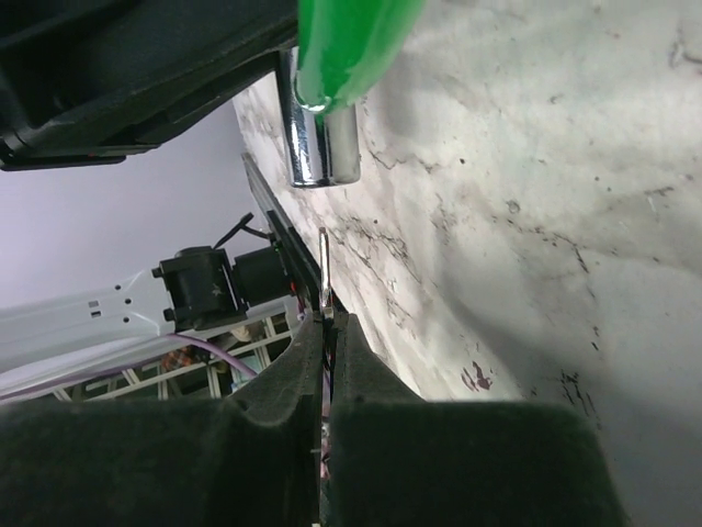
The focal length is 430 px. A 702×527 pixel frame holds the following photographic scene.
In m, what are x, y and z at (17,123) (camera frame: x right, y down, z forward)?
(-0.084, -0.036, 0.106)

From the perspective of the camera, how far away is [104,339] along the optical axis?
41.9 centimetres

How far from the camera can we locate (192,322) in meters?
0.450

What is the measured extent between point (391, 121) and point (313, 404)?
104 mm

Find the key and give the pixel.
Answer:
(325, 269)

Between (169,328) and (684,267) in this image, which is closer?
(684,267)

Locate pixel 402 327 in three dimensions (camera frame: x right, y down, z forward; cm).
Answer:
(2.3, 2.9, 20.8)

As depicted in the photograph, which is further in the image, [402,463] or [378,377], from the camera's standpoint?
[378,377]

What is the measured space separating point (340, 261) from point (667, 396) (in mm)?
224

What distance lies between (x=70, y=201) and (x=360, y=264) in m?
0.614

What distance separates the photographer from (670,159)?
62mm

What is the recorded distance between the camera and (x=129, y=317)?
1.386 feet

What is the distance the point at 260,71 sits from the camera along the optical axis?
0.414 ft

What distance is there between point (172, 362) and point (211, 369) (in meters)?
0.240

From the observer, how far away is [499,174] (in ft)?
0.331

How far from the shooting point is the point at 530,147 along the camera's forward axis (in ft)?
0.290

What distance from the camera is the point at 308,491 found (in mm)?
69

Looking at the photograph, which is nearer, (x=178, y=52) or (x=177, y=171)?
(x=178, y=52)

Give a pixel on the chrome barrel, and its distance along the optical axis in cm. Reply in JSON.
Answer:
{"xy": [318, 148], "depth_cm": 12.0}
